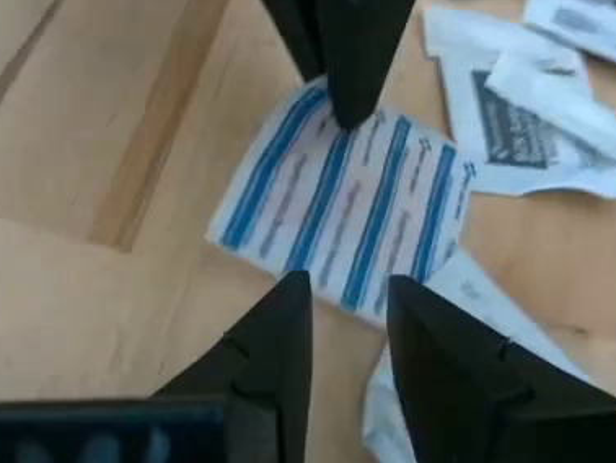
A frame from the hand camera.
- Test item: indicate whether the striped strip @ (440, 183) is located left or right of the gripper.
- Right, that's it.
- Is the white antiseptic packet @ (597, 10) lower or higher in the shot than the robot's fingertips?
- In the shot, the white antiseptic packet @ (597, 10) appears higher than the robot's fingertips.
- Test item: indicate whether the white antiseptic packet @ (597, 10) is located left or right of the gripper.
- Right, that's it.
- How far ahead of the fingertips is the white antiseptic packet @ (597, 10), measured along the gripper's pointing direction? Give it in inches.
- It's 4.6in.
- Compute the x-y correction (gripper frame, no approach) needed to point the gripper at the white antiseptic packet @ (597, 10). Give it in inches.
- It's 4.0in right and 2.2in up in the gripper's frame.
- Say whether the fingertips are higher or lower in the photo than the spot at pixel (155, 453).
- The fingertips are higher in the photo.
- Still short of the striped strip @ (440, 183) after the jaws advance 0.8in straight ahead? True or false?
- true
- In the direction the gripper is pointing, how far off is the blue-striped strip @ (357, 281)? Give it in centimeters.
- That'd be 2.1cm.
